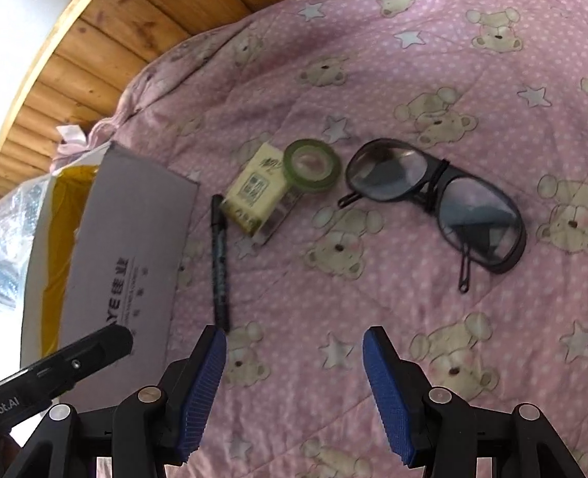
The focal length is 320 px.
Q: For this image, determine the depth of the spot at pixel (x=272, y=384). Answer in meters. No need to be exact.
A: 0.24 meters
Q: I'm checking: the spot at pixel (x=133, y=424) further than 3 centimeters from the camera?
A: yes
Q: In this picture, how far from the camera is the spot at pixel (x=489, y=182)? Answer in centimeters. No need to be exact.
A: 19 centimeters
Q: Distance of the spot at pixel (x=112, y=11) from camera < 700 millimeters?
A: yes
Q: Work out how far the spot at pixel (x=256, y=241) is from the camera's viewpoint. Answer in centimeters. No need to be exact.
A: 27 centimeters
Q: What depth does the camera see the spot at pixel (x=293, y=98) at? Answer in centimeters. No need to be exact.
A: 30 centimeters
